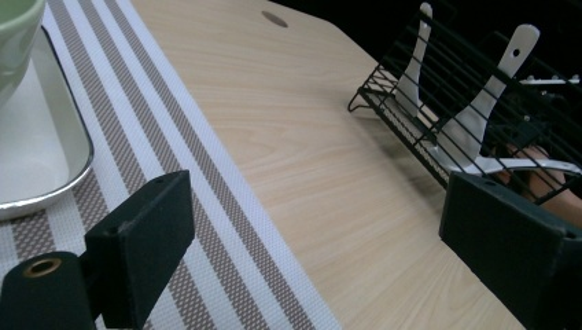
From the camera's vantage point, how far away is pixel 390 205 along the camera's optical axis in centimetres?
26.6

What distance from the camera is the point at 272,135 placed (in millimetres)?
252

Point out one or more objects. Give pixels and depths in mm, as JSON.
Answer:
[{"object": "rack", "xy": [383, 96], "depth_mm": 370}]

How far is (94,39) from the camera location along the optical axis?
226 mm

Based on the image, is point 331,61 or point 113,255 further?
point 331,61

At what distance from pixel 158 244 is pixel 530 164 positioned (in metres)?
0.34

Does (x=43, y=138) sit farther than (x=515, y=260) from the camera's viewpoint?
Yes

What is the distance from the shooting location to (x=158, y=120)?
0.20 m

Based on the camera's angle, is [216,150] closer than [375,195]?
Yes

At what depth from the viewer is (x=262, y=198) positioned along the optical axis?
0.20m

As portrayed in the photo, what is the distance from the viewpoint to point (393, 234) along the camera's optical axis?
23.8 cm

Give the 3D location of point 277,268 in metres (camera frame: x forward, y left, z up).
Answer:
(0.164, 0.006, -0.057)

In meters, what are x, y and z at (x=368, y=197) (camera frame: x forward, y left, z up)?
(0.258, -0.069, -0.028)

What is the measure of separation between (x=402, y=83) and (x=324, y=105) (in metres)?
0.09

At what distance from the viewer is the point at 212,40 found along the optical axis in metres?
0.32

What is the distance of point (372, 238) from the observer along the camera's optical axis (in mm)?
222

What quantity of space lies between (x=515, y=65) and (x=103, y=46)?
324 mm

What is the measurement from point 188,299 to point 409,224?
19.7 cm
